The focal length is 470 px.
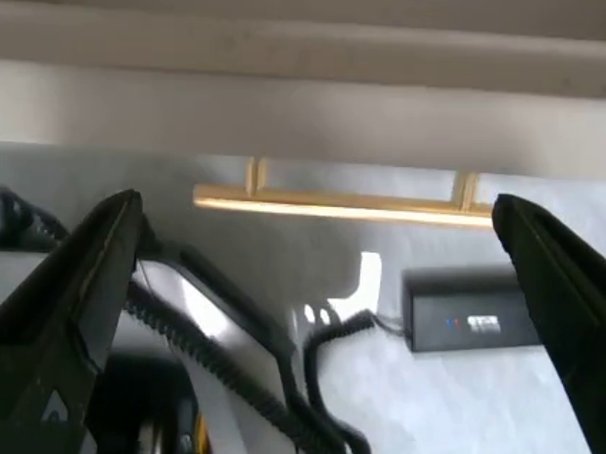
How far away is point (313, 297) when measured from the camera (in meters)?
0.760

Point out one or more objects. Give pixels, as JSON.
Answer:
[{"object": "handle", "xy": [340, 206]}]

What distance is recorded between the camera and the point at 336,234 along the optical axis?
0.729 m

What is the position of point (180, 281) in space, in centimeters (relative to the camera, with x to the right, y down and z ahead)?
(-11.8, 5.2, 44.7)

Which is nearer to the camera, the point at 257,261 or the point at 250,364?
the point at 250,364

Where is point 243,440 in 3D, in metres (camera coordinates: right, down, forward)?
(-0.063, 0.223, 0.492)

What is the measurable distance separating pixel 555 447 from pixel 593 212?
17.03 inches

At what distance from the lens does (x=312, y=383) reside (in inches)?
30.79

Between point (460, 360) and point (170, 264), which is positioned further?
point (460, 360)

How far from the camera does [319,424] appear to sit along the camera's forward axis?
51.3 cm

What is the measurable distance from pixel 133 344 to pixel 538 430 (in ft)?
2.369

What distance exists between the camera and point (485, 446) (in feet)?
2.742

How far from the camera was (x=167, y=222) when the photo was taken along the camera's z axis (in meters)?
0.713

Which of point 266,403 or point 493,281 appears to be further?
point 493,281

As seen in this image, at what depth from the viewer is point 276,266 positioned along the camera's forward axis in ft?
2.434

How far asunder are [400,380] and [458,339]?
125 millimetres

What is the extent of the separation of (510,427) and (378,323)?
0.312 m

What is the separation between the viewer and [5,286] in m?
0.446
